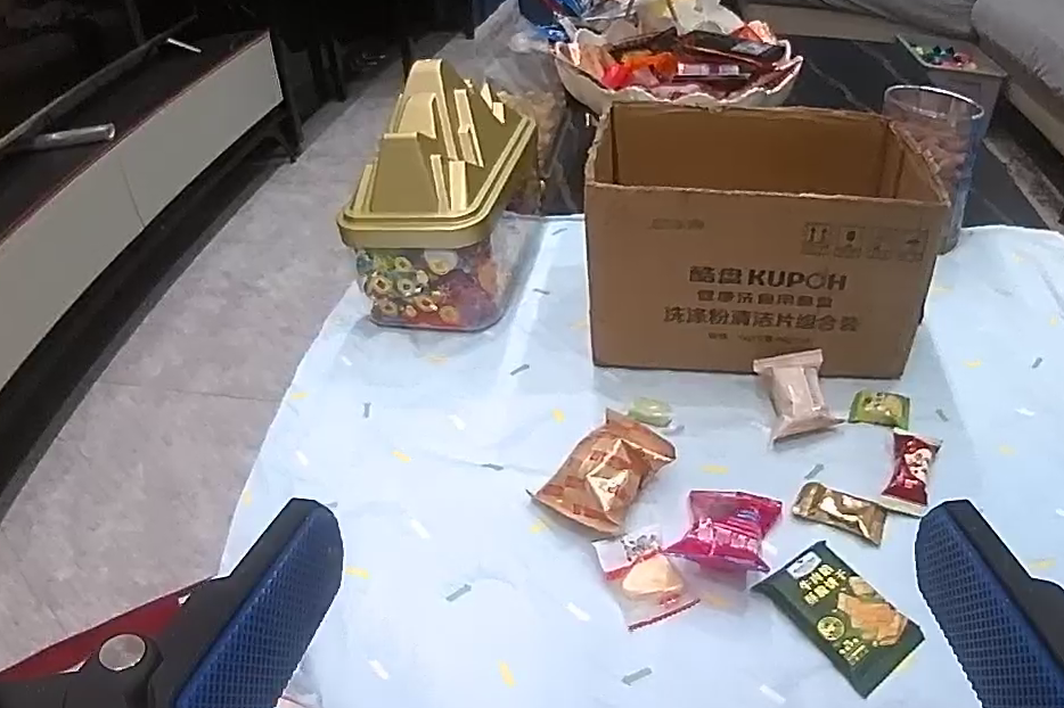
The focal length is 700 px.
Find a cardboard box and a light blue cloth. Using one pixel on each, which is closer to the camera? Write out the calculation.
Cardboard box: pixel (741, 233), depth ~ 43.1 cm
Light blue cloth: pixel (475, 639), depth ~ 34.3 cm
Comparison: 34.3 < 43.1
Answer: light blue cloth
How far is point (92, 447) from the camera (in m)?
0.955
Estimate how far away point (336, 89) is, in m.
2.149
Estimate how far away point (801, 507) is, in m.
0.406
